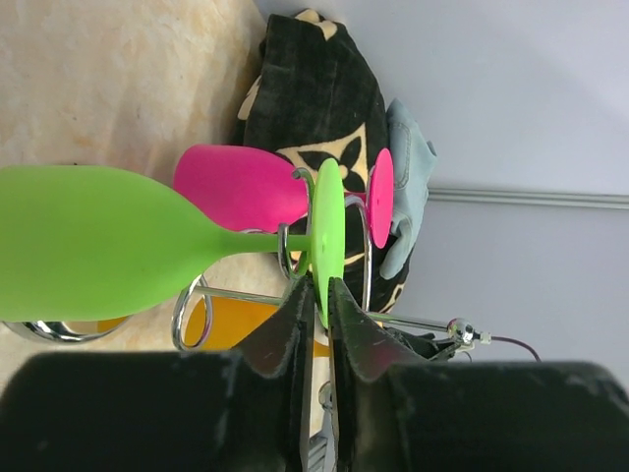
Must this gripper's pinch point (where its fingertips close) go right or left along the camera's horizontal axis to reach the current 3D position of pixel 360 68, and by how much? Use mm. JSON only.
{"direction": "right", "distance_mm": 57}

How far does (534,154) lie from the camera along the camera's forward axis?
2.824ft

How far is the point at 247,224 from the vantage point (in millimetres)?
309

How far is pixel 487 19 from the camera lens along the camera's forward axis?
0.533m

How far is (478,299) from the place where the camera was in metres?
1.038

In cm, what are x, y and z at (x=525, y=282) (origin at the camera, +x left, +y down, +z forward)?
(-54.4, 12.2, 100.9)

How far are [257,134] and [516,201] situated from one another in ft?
2.856

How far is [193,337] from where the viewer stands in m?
0.350

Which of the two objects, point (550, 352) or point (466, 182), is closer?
point (550, 352)

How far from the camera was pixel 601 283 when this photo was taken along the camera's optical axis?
3.113 feet

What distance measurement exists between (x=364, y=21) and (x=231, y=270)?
42.1cm

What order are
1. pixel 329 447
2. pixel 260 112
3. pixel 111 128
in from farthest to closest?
pixel 329 447, pixel 260 112, pixel 111 128

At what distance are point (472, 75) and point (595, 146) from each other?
1.140ft

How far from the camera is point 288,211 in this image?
310 mm

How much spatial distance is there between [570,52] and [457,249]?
0.612m

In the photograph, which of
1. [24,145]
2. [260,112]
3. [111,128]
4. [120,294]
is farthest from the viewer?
[260,112]

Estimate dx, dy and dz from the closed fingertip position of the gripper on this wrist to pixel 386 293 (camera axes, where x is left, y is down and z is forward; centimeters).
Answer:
(-14.0, 10.0, 65.6)

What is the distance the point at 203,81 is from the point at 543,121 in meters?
0.637

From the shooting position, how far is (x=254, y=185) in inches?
11.87

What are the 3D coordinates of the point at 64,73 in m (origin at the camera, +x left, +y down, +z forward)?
(0.201, -0.128, 0.298)

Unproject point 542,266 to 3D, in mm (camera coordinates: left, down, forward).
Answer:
(-587, 80, 1005)

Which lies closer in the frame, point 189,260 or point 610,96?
point 189,260

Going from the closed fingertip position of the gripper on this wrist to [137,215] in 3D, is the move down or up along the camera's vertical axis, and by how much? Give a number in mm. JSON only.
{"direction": "up", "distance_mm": 27}

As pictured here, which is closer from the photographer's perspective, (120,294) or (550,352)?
(120,294)

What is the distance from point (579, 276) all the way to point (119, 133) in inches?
42.02

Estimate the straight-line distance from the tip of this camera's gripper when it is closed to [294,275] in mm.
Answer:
11

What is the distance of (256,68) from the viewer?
1.843 feet
